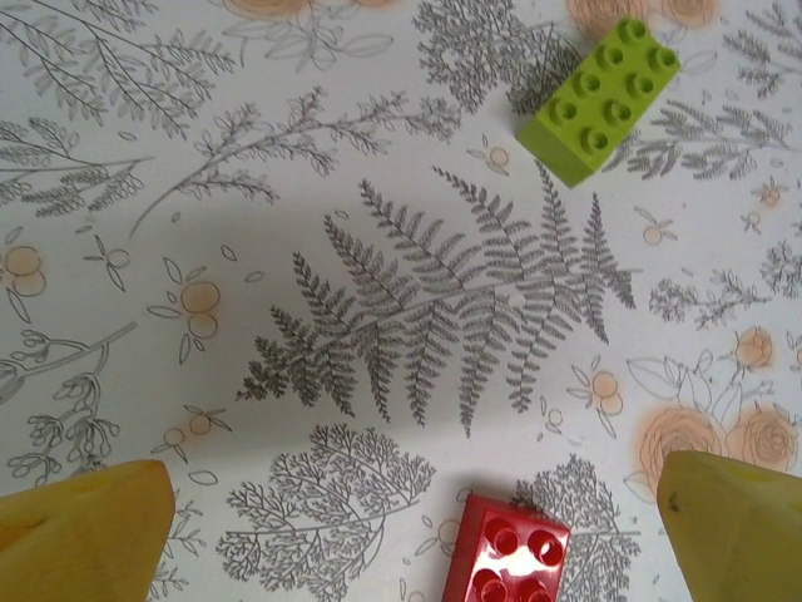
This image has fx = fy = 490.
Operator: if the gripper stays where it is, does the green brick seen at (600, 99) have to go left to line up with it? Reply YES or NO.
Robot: YES
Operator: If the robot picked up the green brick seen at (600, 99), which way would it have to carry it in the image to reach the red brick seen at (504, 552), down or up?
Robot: down
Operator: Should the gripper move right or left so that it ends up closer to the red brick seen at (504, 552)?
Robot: right
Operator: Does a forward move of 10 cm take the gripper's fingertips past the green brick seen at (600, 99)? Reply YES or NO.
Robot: NO
